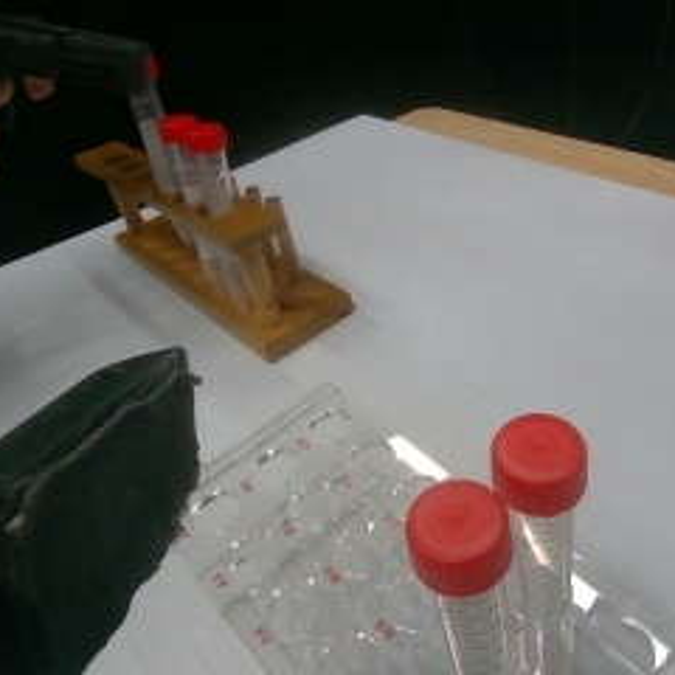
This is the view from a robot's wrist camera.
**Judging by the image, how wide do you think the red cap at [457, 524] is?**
0.020 metres

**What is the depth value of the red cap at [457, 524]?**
0.120 metres

